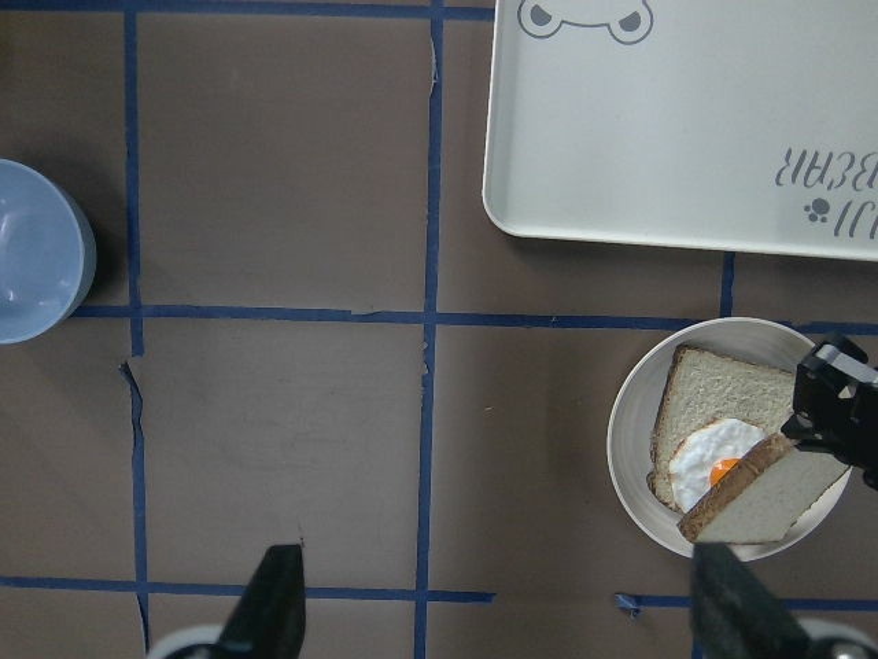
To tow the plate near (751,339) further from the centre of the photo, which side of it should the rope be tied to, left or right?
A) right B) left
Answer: A
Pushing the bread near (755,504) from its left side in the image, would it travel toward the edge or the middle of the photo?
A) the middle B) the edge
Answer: B
